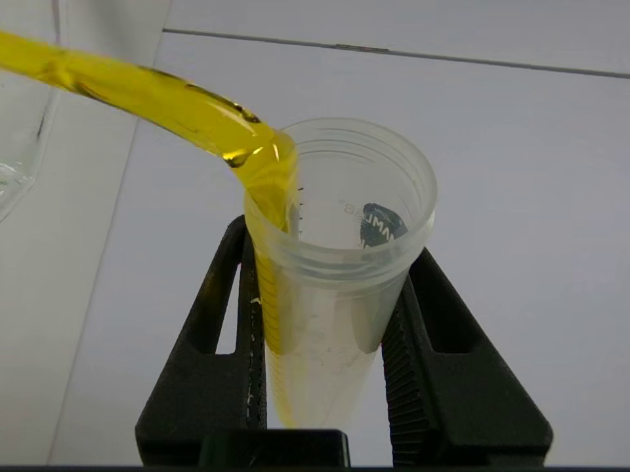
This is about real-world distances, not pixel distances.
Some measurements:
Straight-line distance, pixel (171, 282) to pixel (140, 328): 0.039 meters.
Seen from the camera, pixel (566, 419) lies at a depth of 0.288 meters.
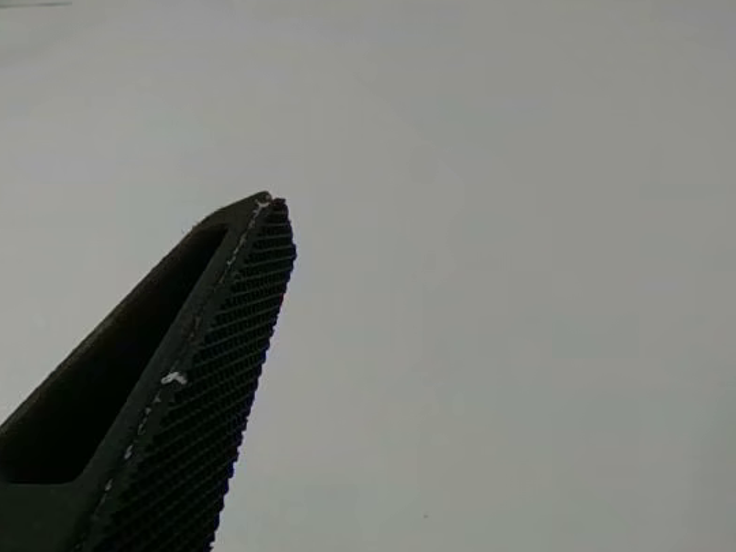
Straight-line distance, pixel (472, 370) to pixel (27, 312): 0.151 meters.
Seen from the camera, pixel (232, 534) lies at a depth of 0.246 meters.
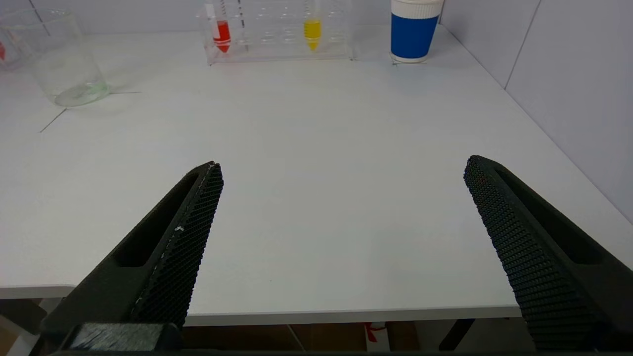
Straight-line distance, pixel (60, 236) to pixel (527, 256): 0.325 meters.
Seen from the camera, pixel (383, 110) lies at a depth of 0.398 meters.
